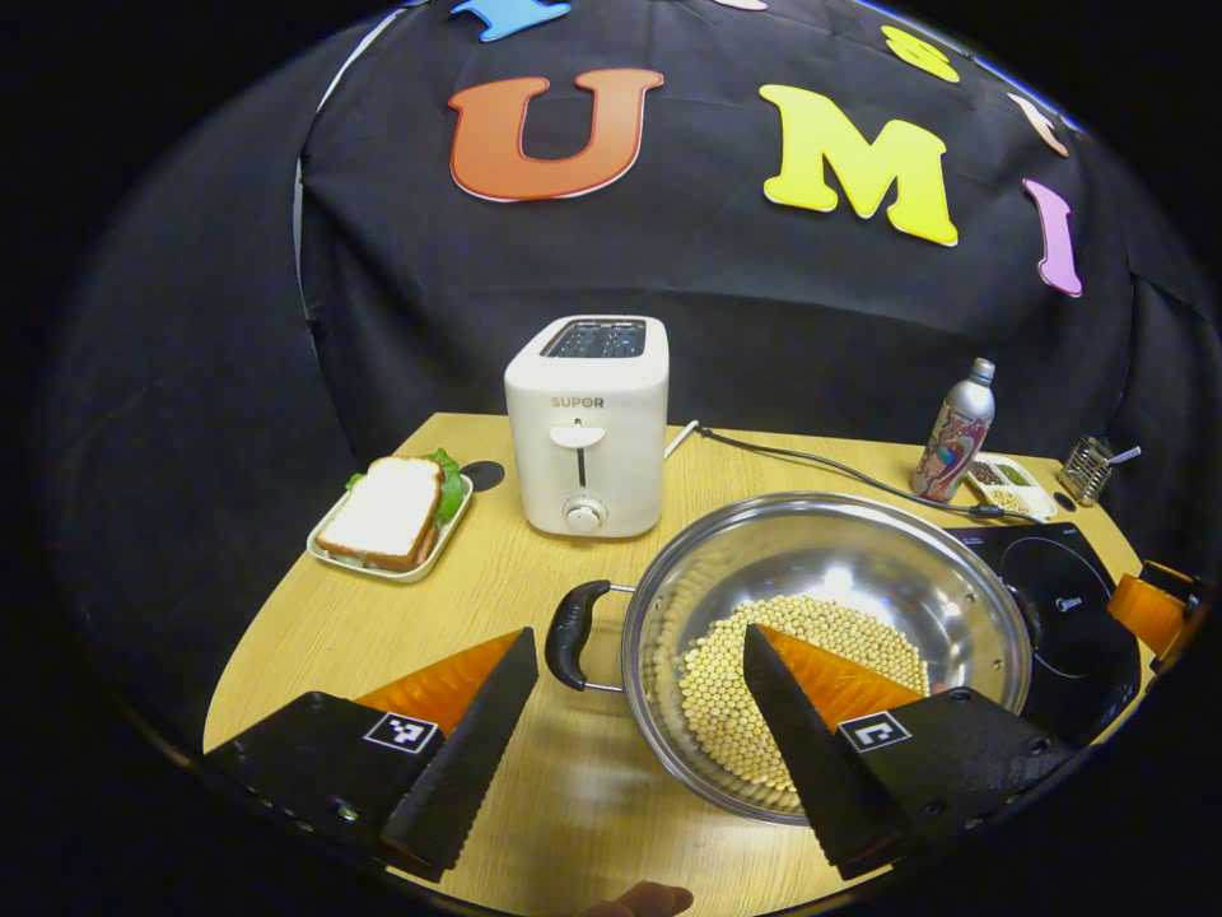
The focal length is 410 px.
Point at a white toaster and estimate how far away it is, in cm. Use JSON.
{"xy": [586, 377], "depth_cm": 26.0}
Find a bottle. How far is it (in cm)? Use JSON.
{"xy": [971, 405], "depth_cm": 32.2}
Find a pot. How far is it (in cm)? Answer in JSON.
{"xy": [830, 545], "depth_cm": 27.4}
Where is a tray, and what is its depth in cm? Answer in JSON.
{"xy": [382, 575], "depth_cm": 25.3}
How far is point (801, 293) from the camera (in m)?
0.51
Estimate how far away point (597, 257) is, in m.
0.47
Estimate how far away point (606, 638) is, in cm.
25.3
